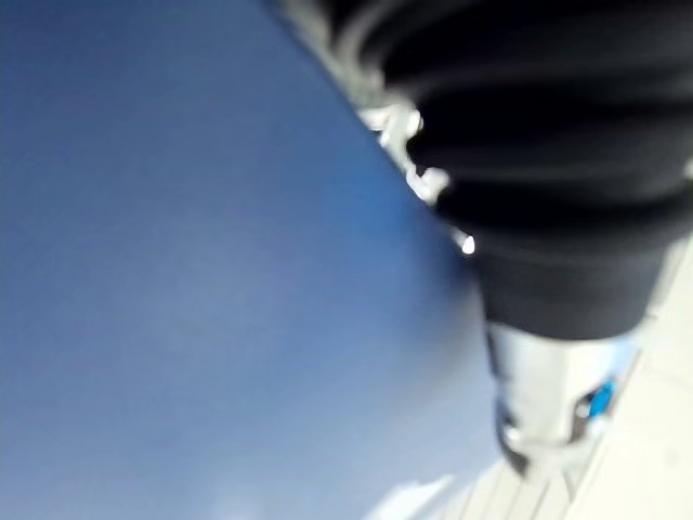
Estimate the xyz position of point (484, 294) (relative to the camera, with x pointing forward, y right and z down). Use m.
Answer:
(0.084, 0.033, 0.007)

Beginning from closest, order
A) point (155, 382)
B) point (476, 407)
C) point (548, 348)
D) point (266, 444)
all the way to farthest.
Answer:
point (155, 382) → point (548, 348) → point (266, 444) → point (476, 407)

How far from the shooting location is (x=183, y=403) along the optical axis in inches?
2.81

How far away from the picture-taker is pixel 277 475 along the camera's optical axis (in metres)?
0.111

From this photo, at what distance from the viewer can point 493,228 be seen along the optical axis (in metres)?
0.068

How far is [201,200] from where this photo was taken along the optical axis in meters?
0.046

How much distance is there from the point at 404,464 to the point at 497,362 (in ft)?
0.292

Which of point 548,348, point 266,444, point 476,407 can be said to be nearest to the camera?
point 548,348

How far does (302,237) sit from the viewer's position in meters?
0.070

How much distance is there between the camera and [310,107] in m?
0.047

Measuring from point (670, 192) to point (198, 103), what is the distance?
80 mm

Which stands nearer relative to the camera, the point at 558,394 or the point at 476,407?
the point at 558,394

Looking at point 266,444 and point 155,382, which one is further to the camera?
point 266,444

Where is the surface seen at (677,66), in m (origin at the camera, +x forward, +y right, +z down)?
(0.040, 0.041, -0.025)

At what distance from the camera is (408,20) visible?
0.159ft

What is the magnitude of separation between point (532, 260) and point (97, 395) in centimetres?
8.1

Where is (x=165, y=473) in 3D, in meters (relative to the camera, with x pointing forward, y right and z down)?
(0.081, -0.047, 0.051)

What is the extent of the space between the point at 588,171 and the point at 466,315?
46mm

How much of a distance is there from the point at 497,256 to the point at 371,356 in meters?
0.047

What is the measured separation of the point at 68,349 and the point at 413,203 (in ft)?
0.210

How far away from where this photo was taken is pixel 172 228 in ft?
0.150

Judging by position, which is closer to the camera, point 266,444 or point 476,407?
point 266,444

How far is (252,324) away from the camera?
72 mm
